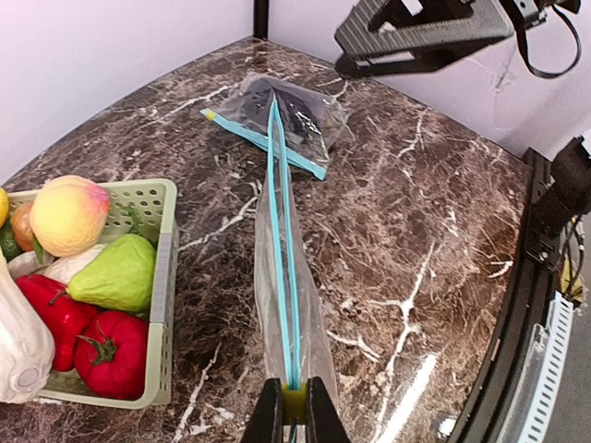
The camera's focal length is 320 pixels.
Operator: Find the depth of the spot at (226, 131).
Robot: 466 mm
Operator: For this image, determine the depth of the spot at (58, 305).
Robot: 204 mm
Operator: How far off is the spot at (70, 125) from whoever took this picture?
Robot: 485 mm
